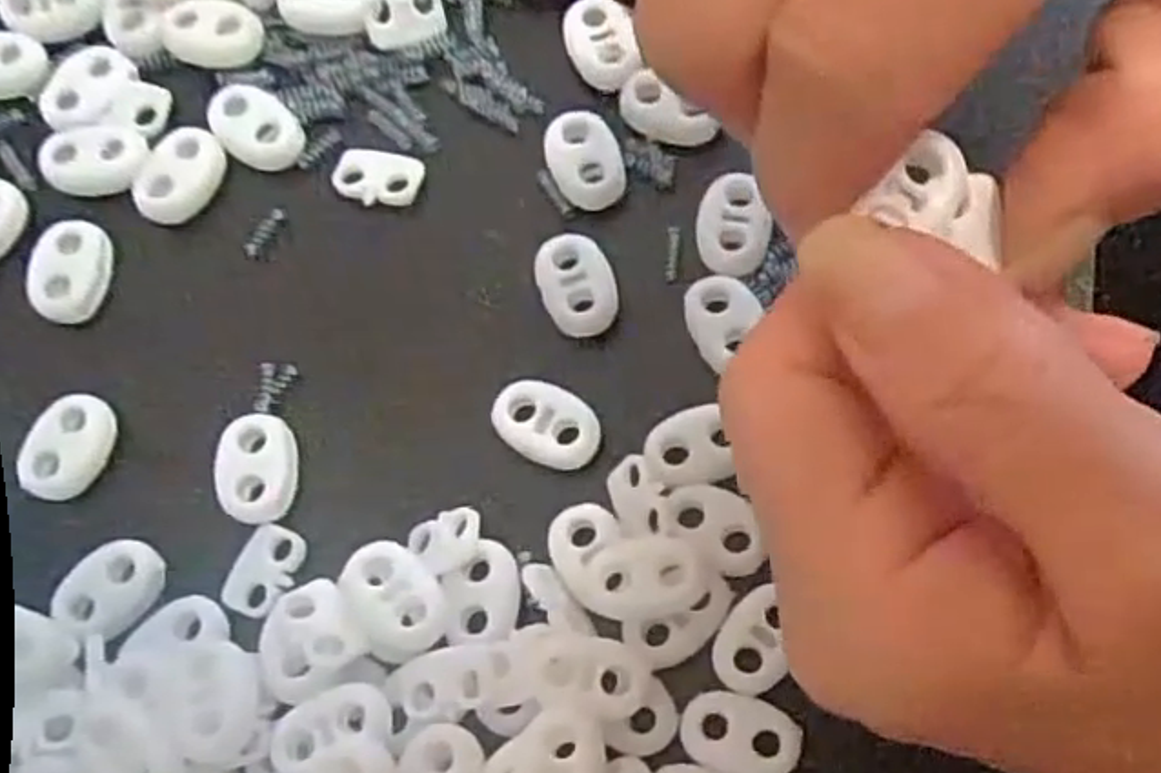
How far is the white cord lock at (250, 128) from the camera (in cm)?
23.3
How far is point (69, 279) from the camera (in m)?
0.223
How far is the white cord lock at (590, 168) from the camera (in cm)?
22.7
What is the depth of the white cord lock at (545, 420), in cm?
21.1
